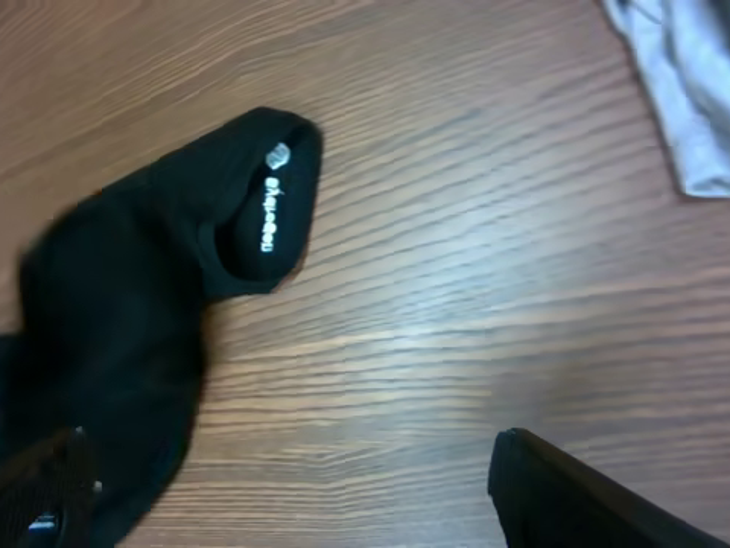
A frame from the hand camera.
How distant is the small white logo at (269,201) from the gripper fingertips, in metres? about 0.258 metres
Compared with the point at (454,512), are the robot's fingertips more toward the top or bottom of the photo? top
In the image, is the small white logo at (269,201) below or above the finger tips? above
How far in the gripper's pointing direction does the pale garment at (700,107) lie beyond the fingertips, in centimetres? about 16.7 centimetres
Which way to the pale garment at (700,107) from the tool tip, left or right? right
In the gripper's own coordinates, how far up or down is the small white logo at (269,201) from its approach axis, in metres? down by 0.026 metres
